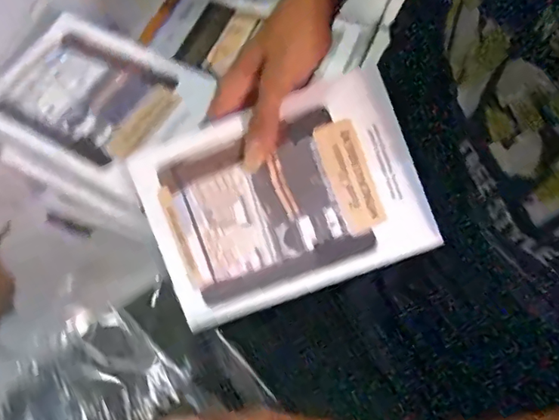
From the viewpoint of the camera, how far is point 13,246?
56.3 centimetres

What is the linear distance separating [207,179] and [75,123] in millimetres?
148

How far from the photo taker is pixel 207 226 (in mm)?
389

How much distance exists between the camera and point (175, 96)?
1.520 feet

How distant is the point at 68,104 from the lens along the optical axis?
45.4 cm

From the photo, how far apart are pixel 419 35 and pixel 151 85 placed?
0.234 metres

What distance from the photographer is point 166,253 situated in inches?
15.55

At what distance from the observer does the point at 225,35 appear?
2.381ft

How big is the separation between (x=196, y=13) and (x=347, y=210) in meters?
0.489

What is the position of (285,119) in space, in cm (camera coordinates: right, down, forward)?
(0.4, -6.6, 38.1)

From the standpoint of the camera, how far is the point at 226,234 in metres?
0.388

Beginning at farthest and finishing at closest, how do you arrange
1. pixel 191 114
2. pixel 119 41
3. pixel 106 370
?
pixel 119 41 > pixel 191 114 > pixel 106 370

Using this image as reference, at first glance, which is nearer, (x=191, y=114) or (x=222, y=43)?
(x=191, y=114)

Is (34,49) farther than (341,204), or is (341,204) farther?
(34,49)

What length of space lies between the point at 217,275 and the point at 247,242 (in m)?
0.035

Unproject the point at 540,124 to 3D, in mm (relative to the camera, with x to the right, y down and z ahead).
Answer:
(202, -67, 426)

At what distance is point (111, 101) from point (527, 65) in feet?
1.142

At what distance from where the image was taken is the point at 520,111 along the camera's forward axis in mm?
430

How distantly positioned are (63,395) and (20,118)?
0.244m

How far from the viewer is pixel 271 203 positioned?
0.388 metres

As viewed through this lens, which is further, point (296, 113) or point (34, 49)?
point (34, 49)

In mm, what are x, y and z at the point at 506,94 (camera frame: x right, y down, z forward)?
(180, -92, 433)

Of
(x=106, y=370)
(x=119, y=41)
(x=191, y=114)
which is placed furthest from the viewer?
(x=119, y=41)
